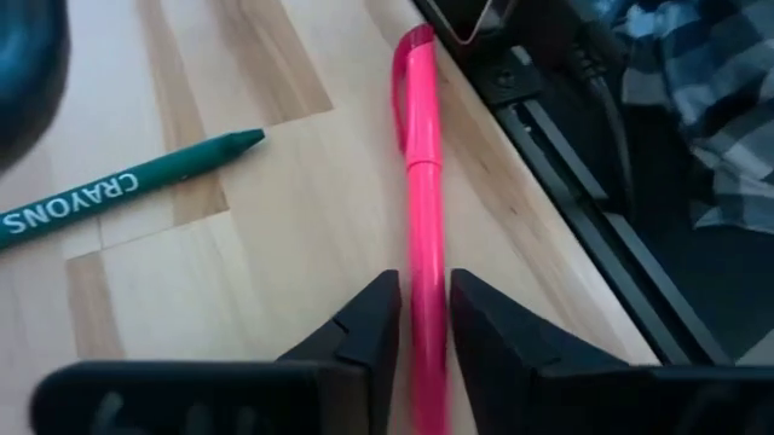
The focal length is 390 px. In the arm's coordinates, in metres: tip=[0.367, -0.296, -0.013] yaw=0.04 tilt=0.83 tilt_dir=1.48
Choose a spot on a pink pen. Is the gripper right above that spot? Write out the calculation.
Pink pen: pixel (416, 157)
Spot straight below the gripper: (425, 289)
Gap right in the image ≈ -0.006 m
Gap up in the image ≈ 0.028 m
Image right, in the arm's axes = (cos(yaw), sin(yaw)) = (cos(0.04), sin(0.04)) = (0.999, 0.040)
Image up, in the arm's axes = (-sin(yaw), cos(yaw)) = (-0.040, 0.999)
Move = gap right × image right + gap up × image up = -0.006 × (0.999, 0.040) + 0.028 × (-0.040, 0.999) = (-0.007, 0.028) m
New position = tip + move = (0.367, -0.296) + (-0.007, 0.028) = (0.360, -0.268) m
Distance to move = √((-0.007)² + 0.028²) = 0.029 m
Lined up (within 0.02 m)? 0.029 ≥ 0.02, so no
